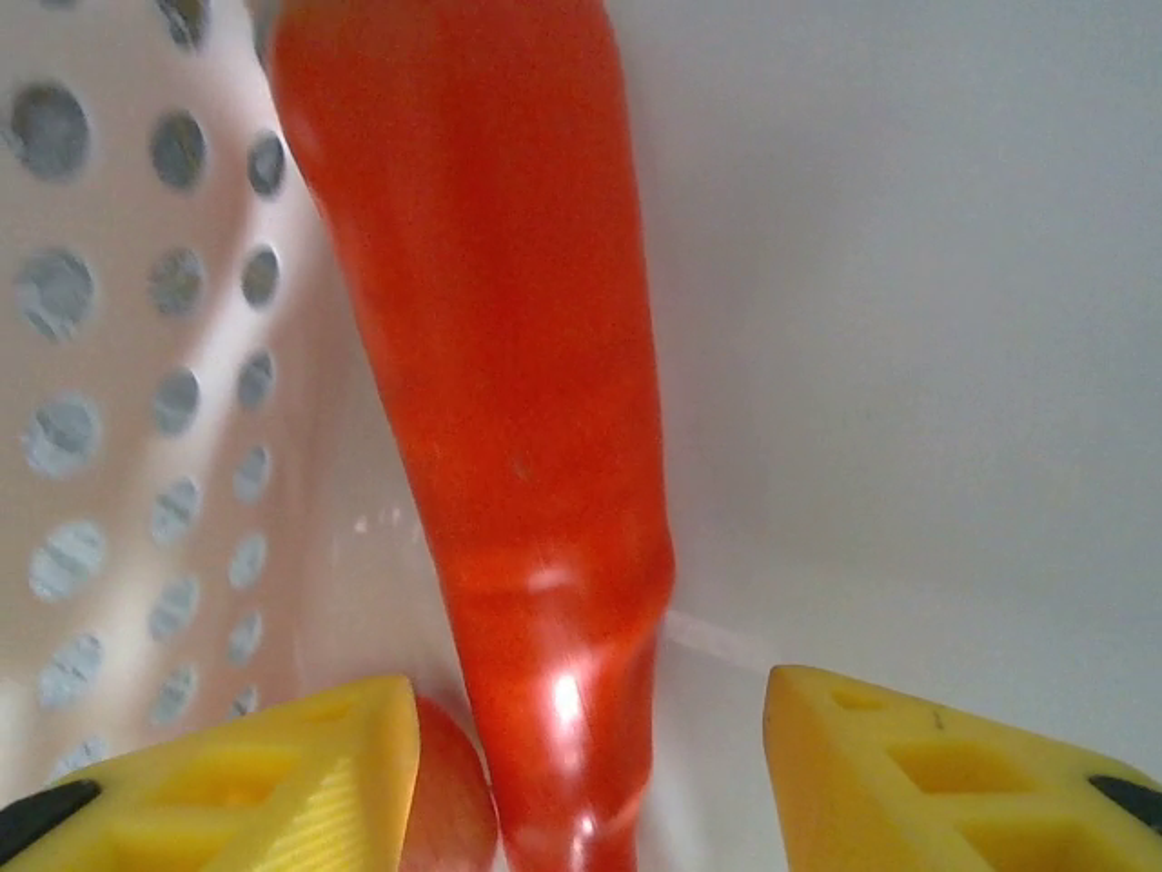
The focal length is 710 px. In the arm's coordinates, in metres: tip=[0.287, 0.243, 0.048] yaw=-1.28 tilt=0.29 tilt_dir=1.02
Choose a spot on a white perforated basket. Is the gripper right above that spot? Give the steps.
White perforated basket: pixel (128, 364)
Where the gripper would land: (598, 682)
Gap right in the image ≈ -0.051 m
Gap up in the image ≈ 0.047 m
Image right, in the arm's axes = (cos(yaw), sin(yaw)) = (cos(-1.28), sin(-1.28)) = (0.287, -0.958)
Image up, in the arm's axes = (-sin(yaw), cos(yaw)) = (0.958, 0.287)
Move = gap right * image right + gap up * image up = -0.051 * (0.287, -0.958) + 0.047 * (0.958, 0.287) = (0.030, 0.062) m
New position = tip + move = (0.287, 0.243) + (0.030, 0.062) = (0.317, 0.305) m
Distance to move = sqrt(0.030^2 + 0.062^2) = 0.069 m
Lined up (within 0.02 m)? 0.069 >= 0.02, so no
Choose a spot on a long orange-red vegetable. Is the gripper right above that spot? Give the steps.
Long orange-red vegetable: pixel (482, 329)
Where the gripper would land: (598, 682)
Gap right in the image ≈ -0.011 m
Gap up in the image ≈ 0.049 m
Image right, in the arm's axes = (cos(yaw), sin(yaw)) = (cos(-1.28), sin(-1.28)) = (0.287, -0.958)
Image up, in the arm's axes = (-sin(yaw), cos(yaw)) = (0.958, 0.287)
Move = gap right * image right + gap up * image up = -0.011 * (0.287, -0.958) + 0.049 * (0.958, 0.287) = (0.044, 0.025) m
New position = tip + move = (0.287, 0.243) + (0.044, 0.025) = (0.331, 0.268) m
Distance to move = sqrt(0.044^2 + 0.025^2) = 0.051 m
Lined up (within 0.02 m)? 0.051 >= 0.02, so no
